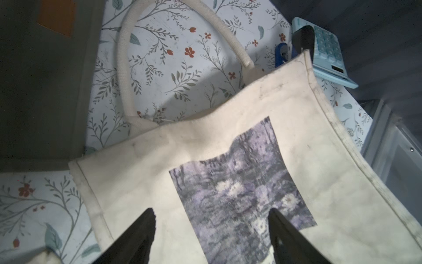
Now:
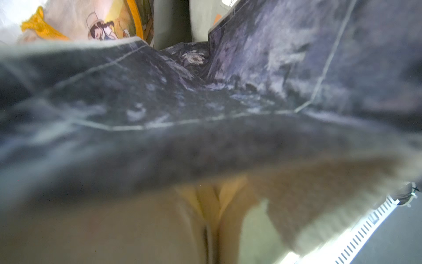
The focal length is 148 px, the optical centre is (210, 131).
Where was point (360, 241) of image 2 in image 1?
out of view
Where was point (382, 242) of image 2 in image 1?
out of view
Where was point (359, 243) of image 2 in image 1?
out of view
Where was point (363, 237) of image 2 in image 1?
out of view
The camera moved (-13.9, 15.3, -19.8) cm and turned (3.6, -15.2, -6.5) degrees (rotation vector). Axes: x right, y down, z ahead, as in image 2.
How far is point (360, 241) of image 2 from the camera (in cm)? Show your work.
Match in image 1: out of view, so can't triangulate
Depth ≈ 36.1 cm
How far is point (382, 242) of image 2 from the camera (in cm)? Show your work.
Match in image 1: out of view, so can't triangulate
Depth ≈ 36.2 cm
